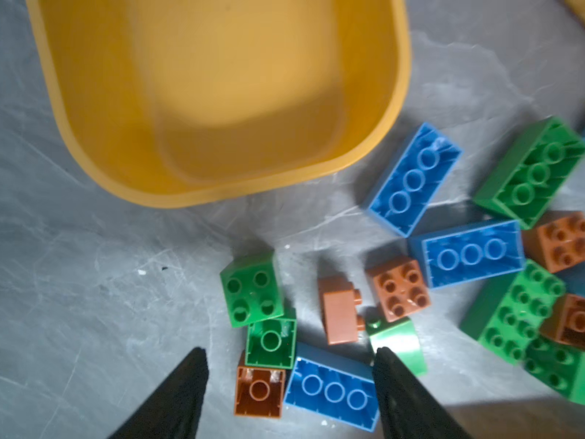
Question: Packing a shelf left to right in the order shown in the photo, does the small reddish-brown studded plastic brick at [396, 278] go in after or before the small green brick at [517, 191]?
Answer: before

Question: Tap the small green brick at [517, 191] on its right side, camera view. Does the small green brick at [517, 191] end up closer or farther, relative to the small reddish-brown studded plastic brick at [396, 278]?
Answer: closer

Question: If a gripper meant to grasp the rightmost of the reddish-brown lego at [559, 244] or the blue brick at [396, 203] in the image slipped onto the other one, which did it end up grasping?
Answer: the blue brick

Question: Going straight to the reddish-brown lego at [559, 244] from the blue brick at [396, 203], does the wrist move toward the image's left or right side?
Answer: right

